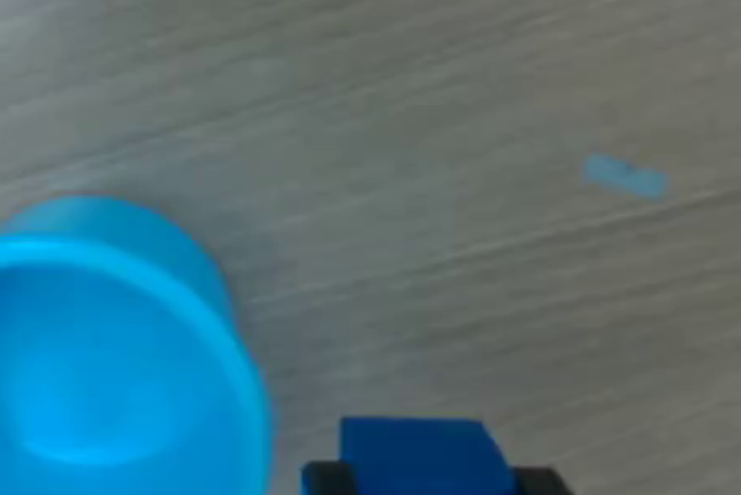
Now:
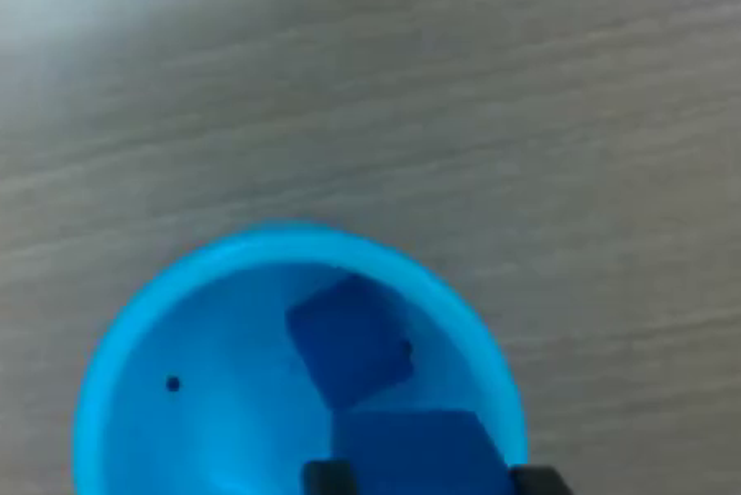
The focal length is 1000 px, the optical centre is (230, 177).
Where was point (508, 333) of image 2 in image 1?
[303, 283]
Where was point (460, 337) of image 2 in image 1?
[185, 321]
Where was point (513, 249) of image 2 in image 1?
[299, 201]
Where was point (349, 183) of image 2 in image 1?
[129, 151]
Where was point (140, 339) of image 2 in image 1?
out of view
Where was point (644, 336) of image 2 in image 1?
[436, 274]
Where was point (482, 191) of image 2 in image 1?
[262, 148]
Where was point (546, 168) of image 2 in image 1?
[323, 119]
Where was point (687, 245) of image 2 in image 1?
[469, 182]
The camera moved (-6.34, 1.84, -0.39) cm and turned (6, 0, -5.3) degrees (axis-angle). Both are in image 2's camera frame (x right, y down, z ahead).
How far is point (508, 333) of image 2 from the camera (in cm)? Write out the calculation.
Match in image 1: (303, 283)
Lens distortion: small
Without the rotation = (303, 283) rotated by (-6, 0, 5.3) degrees = (289, 397)
Shift in x = 289 − 508 = -219 px
Pixels from centre = 289 − 230 = 59 px
Depth = (focal length × move right − pixels from centre × move ahead) / shift = (1000 × (-6.34) − 59 × (-0.39)) / (-219) = (-6340 − (-23.01)) / (-219) = -6316.99 / (-219) = 28.8 cm
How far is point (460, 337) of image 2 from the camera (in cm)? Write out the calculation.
Match in image 1: (185, 321)
Lens distortion: small
Without the rotation = (185, 321) rotated by (-6, 0, 5.3) degrees = (166, 425)
Shift in x = 166 − 460 = -294 px
Pixels from centre = 166 − 230 = -64 px
Depth = (focal length × move right − pixels from centre × move ahead) / shift = (1000 × (-6.34) − (-64) × (-0.39)) / (-294) = (-6340 − 24.96) / (-294) = -6364.96 / (-294) = 21.6 cm
